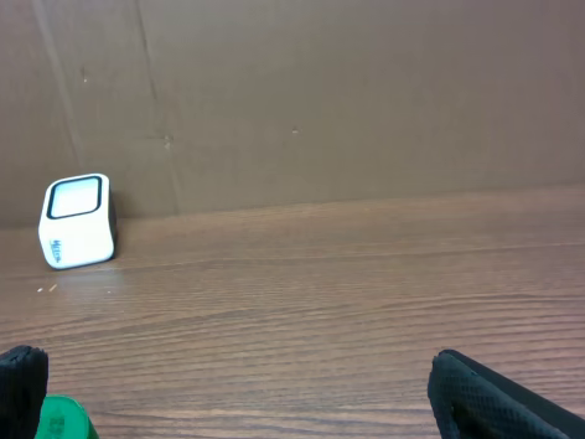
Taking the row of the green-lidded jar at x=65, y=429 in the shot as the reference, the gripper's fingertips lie above it.
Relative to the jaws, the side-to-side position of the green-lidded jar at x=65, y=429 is 9.0cm left.
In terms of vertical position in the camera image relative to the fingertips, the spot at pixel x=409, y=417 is further down.
